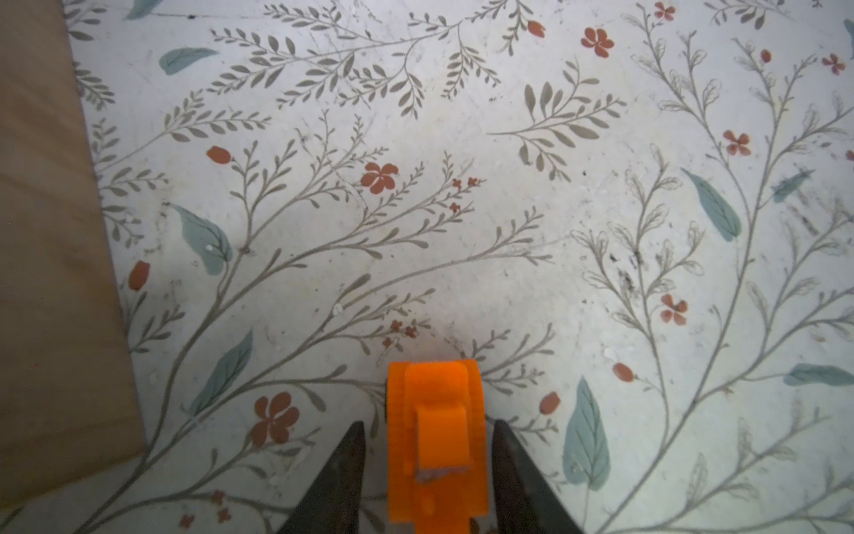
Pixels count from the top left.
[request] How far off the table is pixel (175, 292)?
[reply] roughly 0 mm
